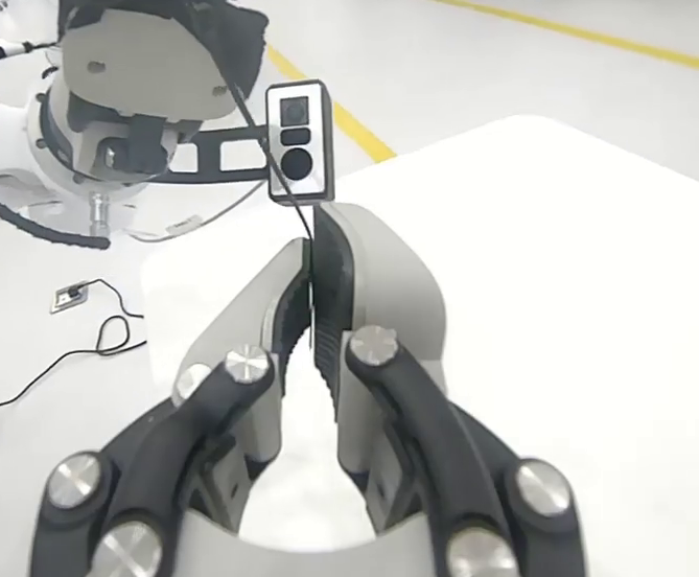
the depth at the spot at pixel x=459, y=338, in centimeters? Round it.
The camera is 41 cm from the spot at pixel x=459, y=338.
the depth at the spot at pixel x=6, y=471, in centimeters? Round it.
The camera is 111 cm from the spot at pixel x=6, y=471.
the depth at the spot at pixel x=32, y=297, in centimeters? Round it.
The camera is 156 cm from the spot at pixel x=32, y=297.
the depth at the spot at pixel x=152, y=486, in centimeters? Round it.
The camera is 7 cm from the spot at pixel x=152, y=486.
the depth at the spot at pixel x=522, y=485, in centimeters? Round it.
The camera is 8 cm from the spot at pixel x=522, y=485.
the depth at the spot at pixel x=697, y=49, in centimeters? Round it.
The camera is 222 cm from the spot at pixel x=697, y=49.
